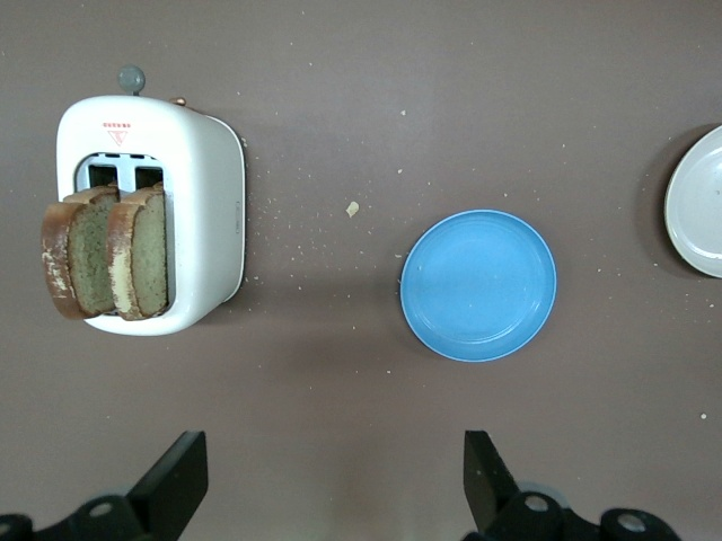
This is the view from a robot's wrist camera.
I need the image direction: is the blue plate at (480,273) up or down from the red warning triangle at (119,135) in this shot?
down
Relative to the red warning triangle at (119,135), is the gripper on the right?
yes
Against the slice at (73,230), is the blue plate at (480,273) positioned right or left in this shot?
right
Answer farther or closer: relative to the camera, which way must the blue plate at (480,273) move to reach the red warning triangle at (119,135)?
closer
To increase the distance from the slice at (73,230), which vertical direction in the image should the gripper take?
down
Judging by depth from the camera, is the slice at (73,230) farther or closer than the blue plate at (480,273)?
closer
